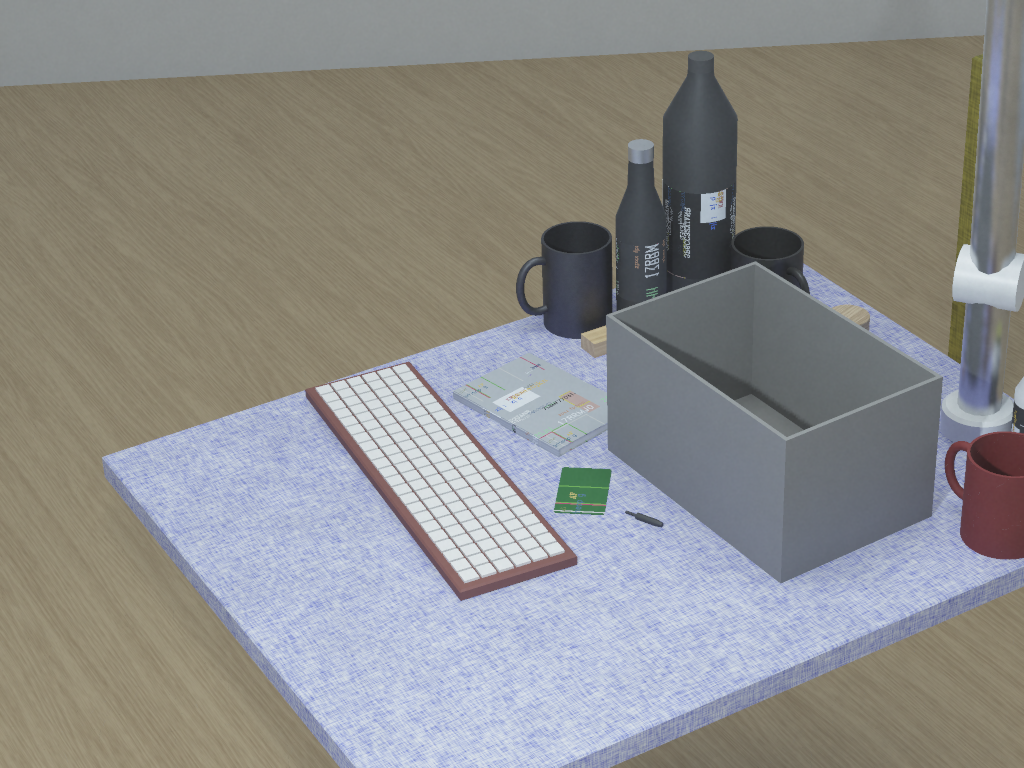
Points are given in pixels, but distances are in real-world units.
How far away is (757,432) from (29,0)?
366.8 cm

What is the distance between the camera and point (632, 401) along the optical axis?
2.340 m

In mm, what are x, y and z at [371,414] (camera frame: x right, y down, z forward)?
(-157, 34, 2470)

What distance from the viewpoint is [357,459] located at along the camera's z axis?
2.400m

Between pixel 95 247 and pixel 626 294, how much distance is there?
7.795ft

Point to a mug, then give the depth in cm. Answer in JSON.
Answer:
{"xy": [991, 493], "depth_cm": 218.9}

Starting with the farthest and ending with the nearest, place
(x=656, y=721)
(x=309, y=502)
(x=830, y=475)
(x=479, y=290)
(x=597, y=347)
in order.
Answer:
(x=479, y=290) → (x=597, y=347) → (x=309, y=502) → (x=830, y=475) → (x=656, y=721)

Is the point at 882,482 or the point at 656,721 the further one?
the point at 882,482

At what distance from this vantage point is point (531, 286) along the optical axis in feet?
14.883

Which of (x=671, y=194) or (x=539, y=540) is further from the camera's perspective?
(x=671, y=194)

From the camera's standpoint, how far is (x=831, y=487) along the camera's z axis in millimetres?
2181

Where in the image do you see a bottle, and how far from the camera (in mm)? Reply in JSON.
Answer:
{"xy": [640, 232], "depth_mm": 2565}

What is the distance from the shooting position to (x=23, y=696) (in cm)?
346.4

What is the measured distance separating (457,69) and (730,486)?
3.407 metres

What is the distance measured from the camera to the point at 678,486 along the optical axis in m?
2.313

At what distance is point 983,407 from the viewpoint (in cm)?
238.2

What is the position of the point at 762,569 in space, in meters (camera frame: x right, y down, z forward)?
(0.252, 0.187, 2.222)

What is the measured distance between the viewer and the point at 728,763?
3.276 meters

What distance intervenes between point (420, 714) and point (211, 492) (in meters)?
0.445
